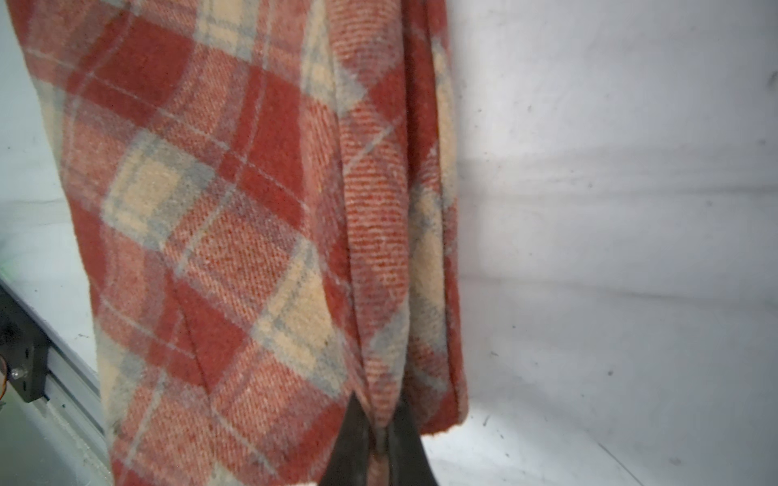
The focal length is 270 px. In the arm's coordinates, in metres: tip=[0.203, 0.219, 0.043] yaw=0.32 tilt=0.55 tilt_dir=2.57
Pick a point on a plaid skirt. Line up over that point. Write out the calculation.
Plaid skirt: at (235, 211)
Going straight down, the gripper lands at: (398, 356)
Error right in the image: about -0.063 m
Error up in the image: about 0.061 m
Image right, in the arm's axes = (cos(yaw), sin(yaw)) = (cos(0.32), sin(0.32)) = (0.949, 0.315)
Image up, in the arm's axes = (-sin(yaw), cos(yaw)) = (-0.315, 0.949)
Move = error right * image right + error up * image up = -0.063 * (0.949, 0.315) + 0.061 * (-0.315, 0.949) = (-0.079, 0.038) m
New position = tip + move = (0.203, 0.219) + (-0.079, 0.038) = (0.124, 0.257) m
Length of the move = sqrt((-0.079)^2 + 0.038^2) = 0.088 m
Lined up to begin with (within 0.02 m)? 0.088 >= 0.02, so no
